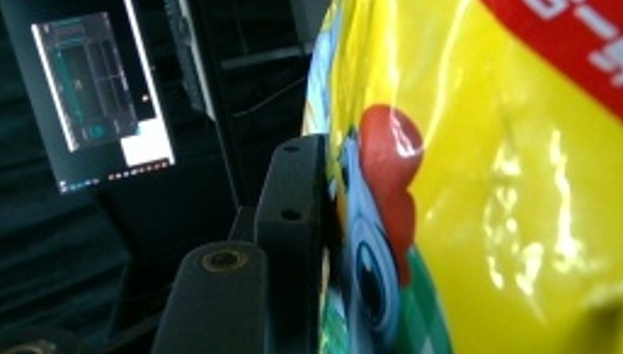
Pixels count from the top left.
Tell me: the surface at (1, 277) or the surface at (129, 117), which is nearer the camera? Answer: The surface at (129, 117).
what is distance of the surface at (197, 69) to the camera
In centimeters, please. No need to be exact. Spell it out. Answer: One hundred forty-five centimetres.
Is the distance from the camera to the surface at (129, 282) smaller than the distance from the camera to the surface at (301, 313)? Answer: No.
Camera-wise, the surface at (279, 105) or the surface at (139, 40), which is closer? Answer: The surface at (139, 40).
Find the distance between the surface at (1, 277) and the surface at (139, 40). In centimeters, please. No need to be exact. Spell it out. Answer: One hundred seventeen centimetres.
